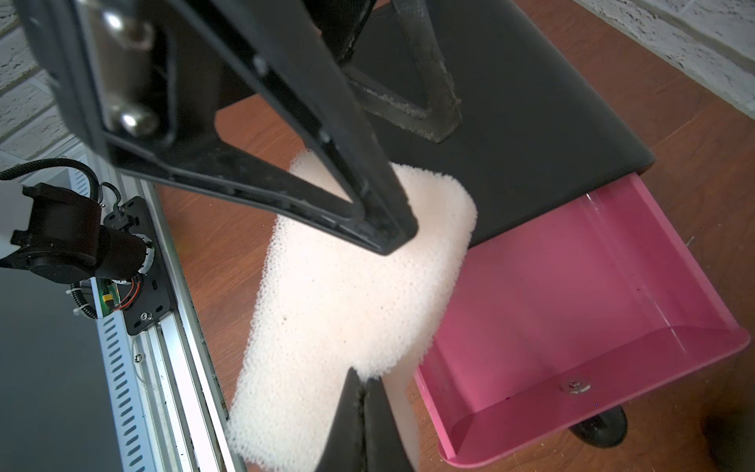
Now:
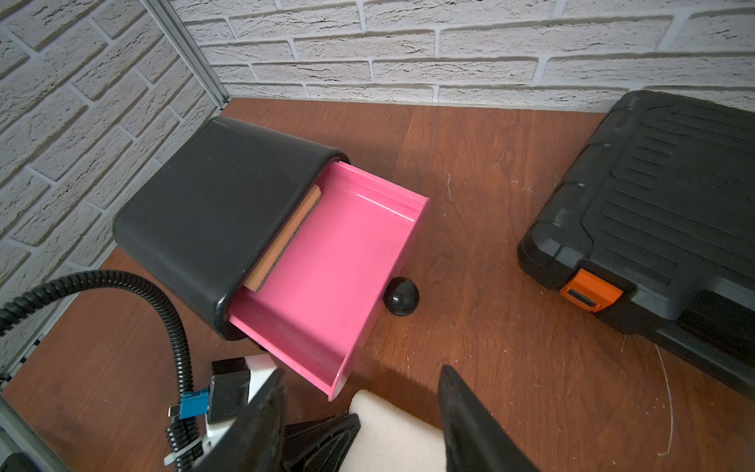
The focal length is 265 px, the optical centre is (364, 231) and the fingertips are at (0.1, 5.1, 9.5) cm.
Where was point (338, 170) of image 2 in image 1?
[621, 188]
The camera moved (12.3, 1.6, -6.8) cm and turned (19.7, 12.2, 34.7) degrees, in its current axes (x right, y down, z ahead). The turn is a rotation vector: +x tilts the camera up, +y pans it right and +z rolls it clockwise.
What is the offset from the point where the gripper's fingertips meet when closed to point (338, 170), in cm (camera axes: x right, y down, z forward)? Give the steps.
Match in image 1: (621, 188)
Lens distortion: small
Corrected for the turn = (621, 188) rotated by (-19.7, -12.2, -34.7) degrees = (489, 178)
Parallax in x = 489 - 338 = 151 px
Pixels from centre = 489 - 364 = 125 px
Depth = (focal length * move right - pixels from centre * move ahead) / parallax = (265 * 12.3 - 125 * (-6.8)) / 151 = (3259.5 - (-850)) / 151 = 4109.5 / 151 = 27.2 cm
Right of the camera: about -2.6 cm
Down from the camera: about -5.8 cm
Offset = (right, down, depth) - fingertips = (-2.6, -5.8, 27.2) - (0.1, 5.1, 9.5) = (-2.7, -10.9, 17.7) cm
Between the fingers? no
